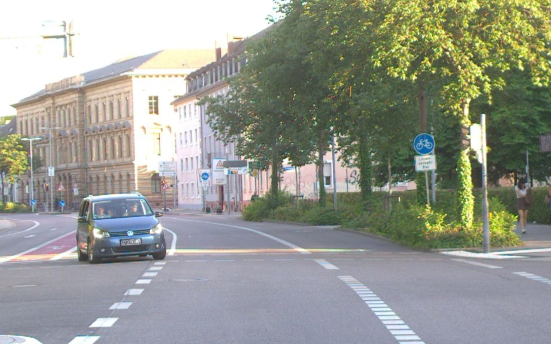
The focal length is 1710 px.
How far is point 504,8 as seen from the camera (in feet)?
139

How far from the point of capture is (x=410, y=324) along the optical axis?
19.9m

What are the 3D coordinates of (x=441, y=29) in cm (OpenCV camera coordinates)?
(399, -340, 4123)

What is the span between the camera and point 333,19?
44.1m

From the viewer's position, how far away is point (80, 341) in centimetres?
1797

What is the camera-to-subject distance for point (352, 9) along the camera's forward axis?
42825mm

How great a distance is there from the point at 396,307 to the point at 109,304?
4.20m

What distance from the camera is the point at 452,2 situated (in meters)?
42.6

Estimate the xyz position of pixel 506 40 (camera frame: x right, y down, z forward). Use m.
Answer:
(5.70, -3.22, 42.40)

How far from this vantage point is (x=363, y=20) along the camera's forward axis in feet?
143

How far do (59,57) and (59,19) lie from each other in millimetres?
906

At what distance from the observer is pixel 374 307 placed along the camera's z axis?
22511mm

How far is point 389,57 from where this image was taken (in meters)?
43.0

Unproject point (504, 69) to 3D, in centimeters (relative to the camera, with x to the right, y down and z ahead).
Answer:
(622, -278, 4669)
